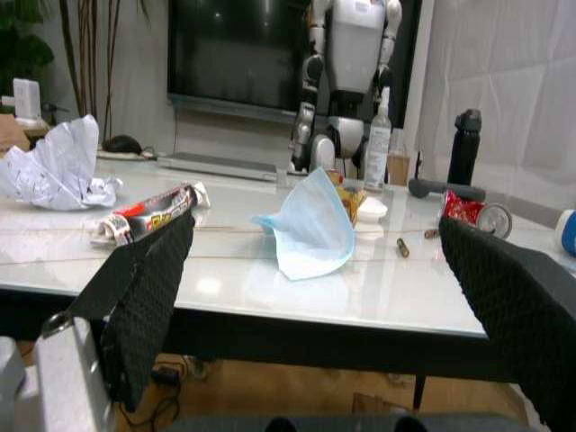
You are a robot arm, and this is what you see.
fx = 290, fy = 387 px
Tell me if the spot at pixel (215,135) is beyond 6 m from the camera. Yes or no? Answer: No
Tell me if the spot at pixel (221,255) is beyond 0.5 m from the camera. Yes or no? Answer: No
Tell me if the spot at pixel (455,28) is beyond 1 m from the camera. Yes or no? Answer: Yes
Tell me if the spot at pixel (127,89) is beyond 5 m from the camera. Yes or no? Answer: No
